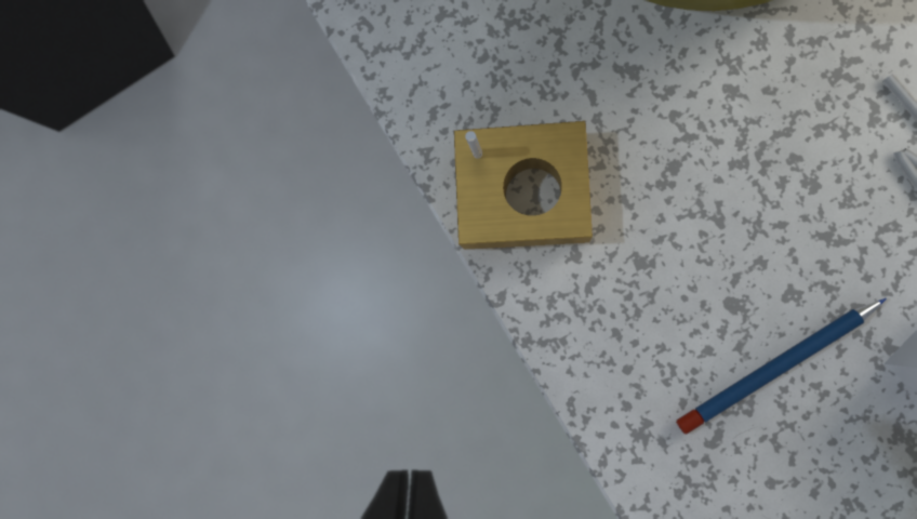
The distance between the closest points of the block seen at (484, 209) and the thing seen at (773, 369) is 0.102 m.
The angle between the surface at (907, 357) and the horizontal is 90 degrees.
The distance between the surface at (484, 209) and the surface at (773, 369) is 0.169 m.
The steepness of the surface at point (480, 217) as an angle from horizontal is 0 degrees.
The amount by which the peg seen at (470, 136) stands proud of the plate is 0.036 m.
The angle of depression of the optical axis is 81 degrees.
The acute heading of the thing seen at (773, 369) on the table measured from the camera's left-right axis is 33 degrees.
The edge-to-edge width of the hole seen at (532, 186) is 0.030 m.
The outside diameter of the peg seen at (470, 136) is 0.005 m.
